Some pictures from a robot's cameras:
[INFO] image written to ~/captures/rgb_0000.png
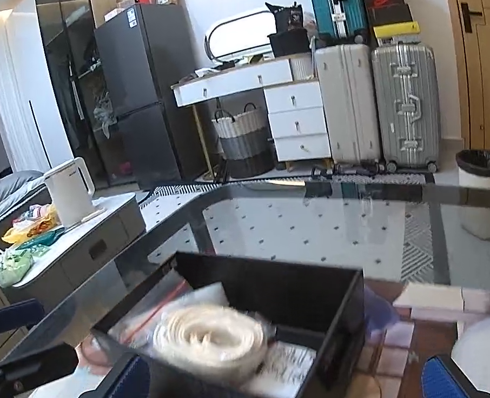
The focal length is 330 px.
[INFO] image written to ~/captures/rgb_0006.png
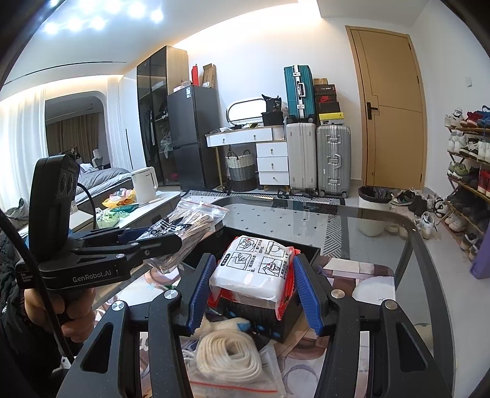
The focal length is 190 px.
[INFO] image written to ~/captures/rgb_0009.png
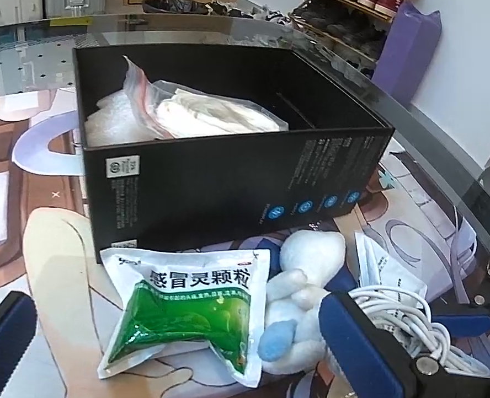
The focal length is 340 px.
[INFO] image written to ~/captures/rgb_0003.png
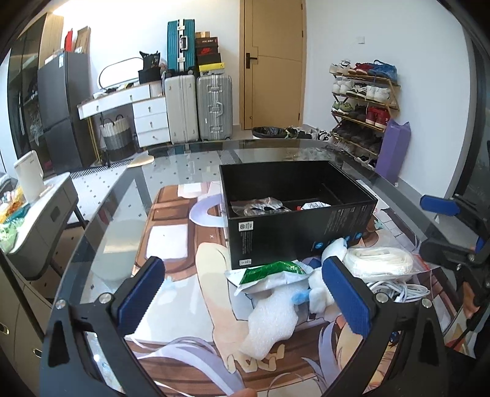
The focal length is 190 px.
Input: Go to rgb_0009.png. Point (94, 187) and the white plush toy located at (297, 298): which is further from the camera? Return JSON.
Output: {"estimate": "white plush toy located at (297, 298)"}
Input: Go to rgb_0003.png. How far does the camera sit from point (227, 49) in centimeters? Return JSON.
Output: {"estimate_cm": 166.5}
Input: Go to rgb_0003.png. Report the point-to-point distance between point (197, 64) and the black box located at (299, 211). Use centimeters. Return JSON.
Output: {"estimate_cm": 194.2}
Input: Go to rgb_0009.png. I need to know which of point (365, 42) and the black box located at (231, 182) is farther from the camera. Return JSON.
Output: {"estimate": "point (365, 42)"}
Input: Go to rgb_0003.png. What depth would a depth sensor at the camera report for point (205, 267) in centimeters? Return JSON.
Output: {"estimate_cm": 20.0}
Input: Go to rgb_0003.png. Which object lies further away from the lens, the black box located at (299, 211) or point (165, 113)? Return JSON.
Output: {"estimate": "point (165, 113)"}
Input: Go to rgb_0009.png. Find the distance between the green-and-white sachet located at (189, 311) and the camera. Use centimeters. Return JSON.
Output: {"estimate_cm": 13.8}
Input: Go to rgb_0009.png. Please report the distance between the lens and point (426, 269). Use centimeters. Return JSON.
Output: {"estimate_cm": 22.4}
